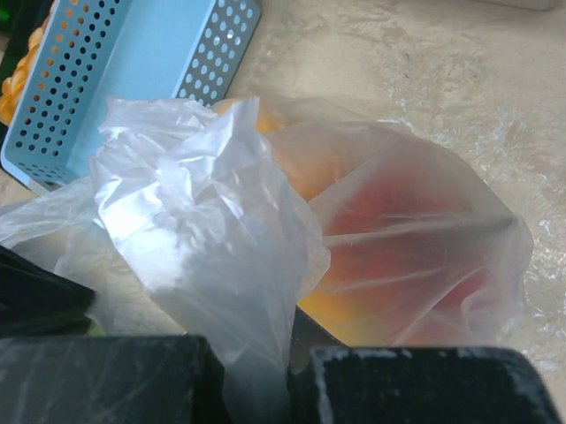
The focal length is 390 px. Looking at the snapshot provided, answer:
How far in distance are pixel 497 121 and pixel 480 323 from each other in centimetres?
16.5

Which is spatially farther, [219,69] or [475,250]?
[219,69]

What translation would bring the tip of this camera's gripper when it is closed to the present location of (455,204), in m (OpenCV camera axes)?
(0.148, -0.034, 0.171)

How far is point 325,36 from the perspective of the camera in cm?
38.5

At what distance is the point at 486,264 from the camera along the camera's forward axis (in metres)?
0.301

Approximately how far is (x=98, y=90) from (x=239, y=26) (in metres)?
0.227

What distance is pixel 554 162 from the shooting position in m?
0.306

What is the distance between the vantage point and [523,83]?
319 millimetres

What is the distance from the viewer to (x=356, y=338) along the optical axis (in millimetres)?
292

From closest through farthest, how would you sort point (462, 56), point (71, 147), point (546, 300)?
point (546, 300) → point (462, 56) → point (71, 147)

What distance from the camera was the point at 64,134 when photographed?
0.486 meters

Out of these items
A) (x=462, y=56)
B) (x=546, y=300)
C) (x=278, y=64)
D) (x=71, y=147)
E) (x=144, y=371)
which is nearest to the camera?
(x=144, y=371)

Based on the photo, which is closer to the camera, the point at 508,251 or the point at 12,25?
the point at 508,251

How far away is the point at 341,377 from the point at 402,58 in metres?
0.374

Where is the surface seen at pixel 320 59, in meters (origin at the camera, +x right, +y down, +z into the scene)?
(0.037, -0.152, 0.386)

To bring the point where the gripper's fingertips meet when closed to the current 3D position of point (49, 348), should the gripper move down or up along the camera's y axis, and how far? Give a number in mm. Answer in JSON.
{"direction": "up", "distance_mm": 16}

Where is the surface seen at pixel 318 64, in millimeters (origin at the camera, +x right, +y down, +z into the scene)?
(35, -147, 386)

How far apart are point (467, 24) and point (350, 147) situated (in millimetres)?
147

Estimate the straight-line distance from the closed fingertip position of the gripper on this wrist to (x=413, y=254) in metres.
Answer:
0.187

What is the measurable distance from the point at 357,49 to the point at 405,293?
0.233 meters

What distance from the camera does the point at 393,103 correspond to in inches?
14.03

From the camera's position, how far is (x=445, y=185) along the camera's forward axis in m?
0.325

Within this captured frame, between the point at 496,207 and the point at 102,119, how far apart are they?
1.495 ft

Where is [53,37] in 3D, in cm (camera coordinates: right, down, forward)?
(-26.2, -19.9, 42.5)

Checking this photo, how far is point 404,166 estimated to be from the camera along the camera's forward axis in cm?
32.8

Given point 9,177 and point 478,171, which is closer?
point 478,171

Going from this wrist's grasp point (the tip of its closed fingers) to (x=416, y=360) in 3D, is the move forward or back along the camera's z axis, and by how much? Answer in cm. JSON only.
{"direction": "back", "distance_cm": 11.4}
